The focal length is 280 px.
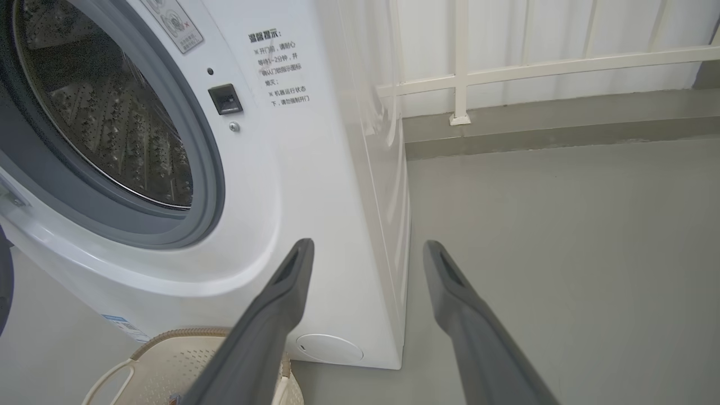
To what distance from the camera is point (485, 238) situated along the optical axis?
2.077ft

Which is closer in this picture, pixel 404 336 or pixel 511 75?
pixel 404 336

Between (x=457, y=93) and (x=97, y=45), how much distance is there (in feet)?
2.931

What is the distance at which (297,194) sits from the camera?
0.771 ft

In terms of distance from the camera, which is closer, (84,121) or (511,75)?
(84,121)

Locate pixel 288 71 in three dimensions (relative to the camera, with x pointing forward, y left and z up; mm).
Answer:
(173, 44, 83)

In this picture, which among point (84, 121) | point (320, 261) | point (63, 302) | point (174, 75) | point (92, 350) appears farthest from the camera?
point (63, 302)

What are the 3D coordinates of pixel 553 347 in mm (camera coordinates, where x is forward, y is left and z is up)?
(424, -309, -229)

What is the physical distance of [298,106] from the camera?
0.186 m

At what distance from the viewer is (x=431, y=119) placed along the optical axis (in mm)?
1031

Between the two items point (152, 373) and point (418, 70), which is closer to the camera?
point (152, 373)

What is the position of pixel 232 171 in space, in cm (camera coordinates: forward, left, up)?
(25.8, 11.8, 3.0)

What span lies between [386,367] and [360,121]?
0.380 metres

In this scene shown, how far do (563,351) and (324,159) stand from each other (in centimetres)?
48.2

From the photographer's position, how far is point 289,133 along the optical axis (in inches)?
7.87

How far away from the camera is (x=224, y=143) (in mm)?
240

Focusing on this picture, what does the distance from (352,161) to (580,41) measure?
97.0 centimetres

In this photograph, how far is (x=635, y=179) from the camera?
680mm

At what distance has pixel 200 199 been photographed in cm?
28.4

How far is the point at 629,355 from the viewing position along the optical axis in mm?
389

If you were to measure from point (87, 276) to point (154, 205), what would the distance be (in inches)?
6.30

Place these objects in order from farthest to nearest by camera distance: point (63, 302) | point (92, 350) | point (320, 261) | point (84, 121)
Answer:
point (63, 302) > point (92, 350) > point (84, 121) > point (320, 261)

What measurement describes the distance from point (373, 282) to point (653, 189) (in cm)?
79.6
